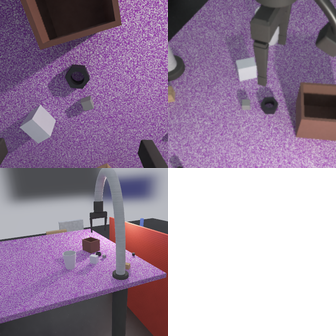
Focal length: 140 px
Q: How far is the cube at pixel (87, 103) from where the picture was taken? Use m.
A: 0.271 m
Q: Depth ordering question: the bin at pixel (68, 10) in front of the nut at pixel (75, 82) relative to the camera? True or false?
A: True
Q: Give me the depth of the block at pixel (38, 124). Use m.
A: 0.257 m
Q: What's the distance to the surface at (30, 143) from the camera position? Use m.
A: 0.340 m
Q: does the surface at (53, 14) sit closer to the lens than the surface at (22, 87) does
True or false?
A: True
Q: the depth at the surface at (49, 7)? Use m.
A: 0.229 m
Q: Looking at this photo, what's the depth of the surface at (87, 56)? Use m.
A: 0.259 m
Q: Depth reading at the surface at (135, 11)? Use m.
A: 0.231 m
